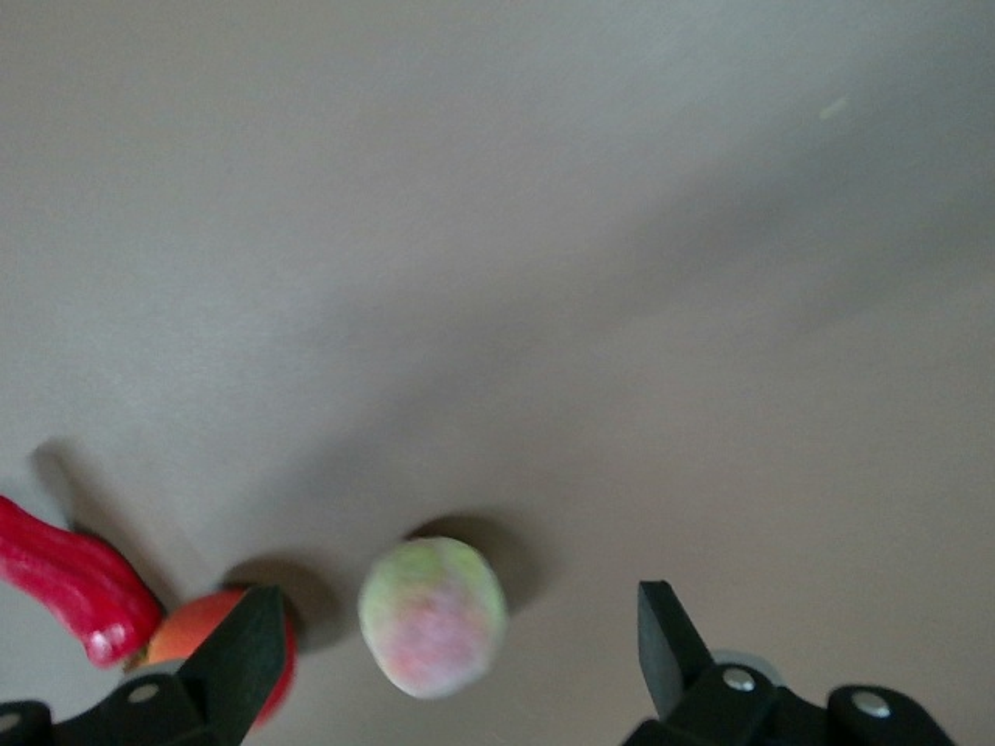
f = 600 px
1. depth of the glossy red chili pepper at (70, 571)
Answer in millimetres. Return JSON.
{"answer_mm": 330}
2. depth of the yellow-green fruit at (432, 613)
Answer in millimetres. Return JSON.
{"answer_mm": 286}
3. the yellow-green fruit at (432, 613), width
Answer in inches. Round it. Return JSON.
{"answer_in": 3}
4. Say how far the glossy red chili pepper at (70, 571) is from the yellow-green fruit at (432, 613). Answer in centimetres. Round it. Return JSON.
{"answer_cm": 21}
